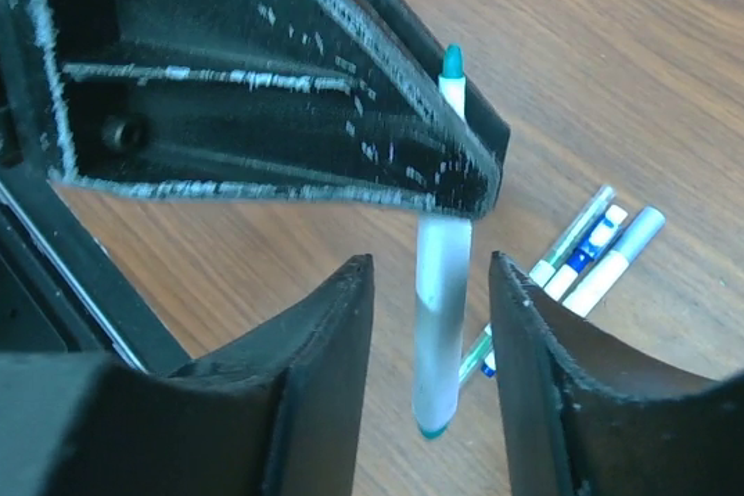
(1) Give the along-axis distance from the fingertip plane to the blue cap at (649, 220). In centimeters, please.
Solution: Moving straight along its axis, the tool tip reaches the level of the blue cap at (649, 220) after 9.1 cm.
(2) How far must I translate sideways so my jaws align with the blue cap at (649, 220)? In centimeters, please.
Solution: To be in line with the blue cap at (649, 220), the fingertips should slide 11.3 cm to the right.
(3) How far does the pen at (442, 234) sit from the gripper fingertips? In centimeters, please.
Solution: Straight-line range from the fingertips to the pen at (442, 234): 2.3 cm.
